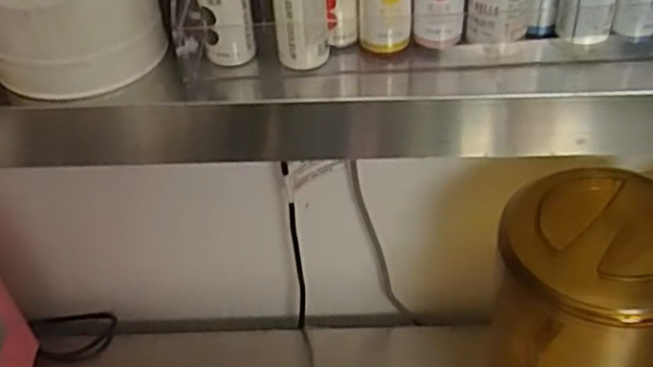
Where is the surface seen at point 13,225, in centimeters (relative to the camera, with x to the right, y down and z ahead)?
(-37.8, 5.1, 85.0)

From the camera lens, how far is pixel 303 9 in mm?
324

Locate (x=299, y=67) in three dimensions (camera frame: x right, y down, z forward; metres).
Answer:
(-0.013, -0.057, 0.347)

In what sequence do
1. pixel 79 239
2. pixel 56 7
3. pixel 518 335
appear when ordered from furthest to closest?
pixel 79 239 > pixel 518 335 > pixel 56 7

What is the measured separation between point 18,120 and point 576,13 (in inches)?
11.09

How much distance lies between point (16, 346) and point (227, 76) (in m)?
0.57

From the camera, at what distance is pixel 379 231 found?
819 mm

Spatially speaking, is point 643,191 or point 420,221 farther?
point 420,221

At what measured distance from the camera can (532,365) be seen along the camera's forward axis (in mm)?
553

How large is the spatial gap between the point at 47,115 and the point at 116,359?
623mm

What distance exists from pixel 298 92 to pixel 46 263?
25.50 inches

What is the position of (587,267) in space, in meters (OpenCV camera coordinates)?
(0.203, 0.065, 0.540)

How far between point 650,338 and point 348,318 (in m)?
0.39

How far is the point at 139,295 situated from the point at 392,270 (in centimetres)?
34.9

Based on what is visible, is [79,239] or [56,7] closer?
[56,7]

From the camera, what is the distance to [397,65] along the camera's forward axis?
1.184 feet

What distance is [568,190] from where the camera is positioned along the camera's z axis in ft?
1.96

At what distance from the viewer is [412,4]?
34.4 cm

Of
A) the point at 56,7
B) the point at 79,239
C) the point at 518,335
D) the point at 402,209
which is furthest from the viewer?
the point at 79,239

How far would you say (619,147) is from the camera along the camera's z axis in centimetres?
79.2

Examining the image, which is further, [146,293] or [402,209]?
[146,293]

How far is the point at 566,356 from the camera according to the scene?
0.62 m

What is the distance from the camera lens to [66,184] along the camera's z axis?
2.847 ft
